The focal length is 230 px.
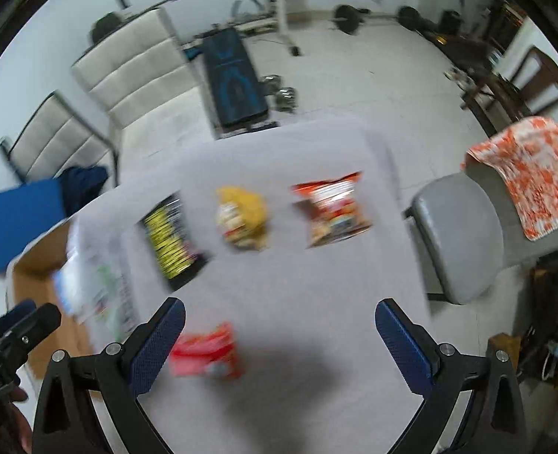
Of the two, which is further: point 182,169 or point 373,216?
point 182,169

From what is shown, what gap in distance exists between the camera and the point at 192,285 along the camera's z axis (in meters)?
0.296

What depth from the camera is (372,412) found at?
9.10 inches

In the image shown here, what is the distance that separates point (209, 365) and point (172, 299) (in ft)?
0.697

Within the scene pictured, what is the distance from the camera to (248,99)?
1102 millimetres

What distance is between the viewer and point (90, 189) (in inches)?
26.17

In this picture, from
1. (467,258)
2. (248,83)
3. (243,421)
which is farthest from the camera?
(248,83)

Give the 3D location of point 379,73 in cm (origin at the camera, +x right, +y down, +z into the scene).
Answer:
(70.5, -108.7, 123.2)

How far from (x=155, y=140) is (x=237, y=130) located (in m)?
0.546

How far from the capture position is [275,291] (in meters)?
0.284

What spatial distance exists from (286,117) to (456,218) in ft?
3.265

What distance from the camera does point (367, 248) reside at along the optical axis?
0.930 feet

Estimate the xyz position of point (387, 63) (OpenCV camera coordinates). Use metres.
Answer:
(0.817, -1.248, 1.258)

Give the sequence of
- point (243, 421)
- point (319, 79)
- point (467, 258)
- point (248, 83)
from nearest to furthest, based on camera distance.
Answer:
point (243, 421), point (467, 258), point (248, 83), point (319, 79)

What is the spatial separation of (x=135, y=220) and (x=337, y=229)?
1.003ft

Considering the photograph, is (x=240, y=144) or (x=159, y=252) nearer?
(x=159, y=252)

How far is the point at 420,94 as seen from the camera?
1.172 metres

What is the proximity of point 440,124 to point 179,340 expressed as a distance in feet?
5.538

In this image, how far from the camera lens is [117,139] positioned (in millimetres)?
770

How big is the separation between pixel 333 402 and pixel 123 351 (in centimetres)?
30.1

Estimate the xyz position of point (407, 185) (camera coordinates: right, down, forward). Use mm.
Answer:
(670, -219, 1049)

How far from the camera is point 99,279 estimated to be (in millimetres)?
238

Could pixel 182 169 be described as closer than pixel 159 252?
No
